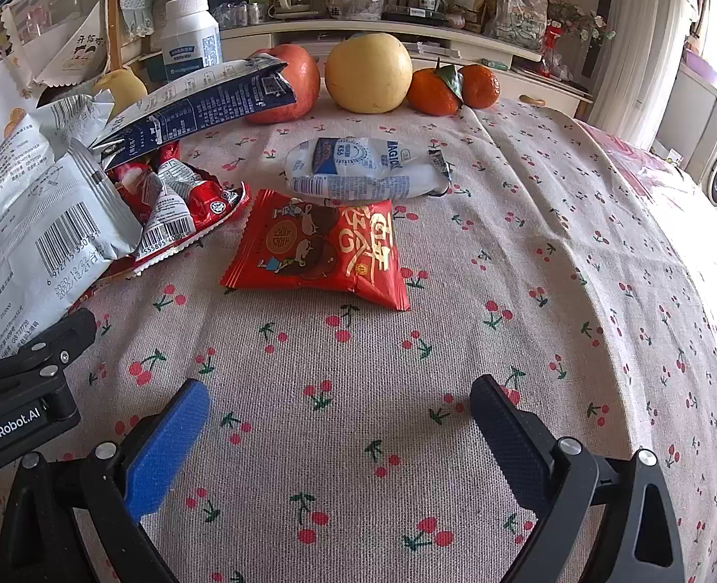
Compute the norm of the vector from the point at column 583, row 197 to the cherry-print tablecloth at pixel column 546, row 259. Use centimetres.
10.8 centimetres
Depth reading at the point at column 406, row 42 in centimetres?
99.3 centimetres
Determine whether the point at column 412, row 311 or the yellow pear at pixel column 368, row 73 is closer to the camera.
the point at column 412, row 311
From where this photo was taken, how far away is the point at column 305, row 422 in centimetres?
10.6 centimetres
Does the photo show a red snack packet?
yes
Between the crumpled red wrapper at pixel column 184, row 198 and the point at column 459, row 405, which is nearer the lens?
the point at column 459, row 405
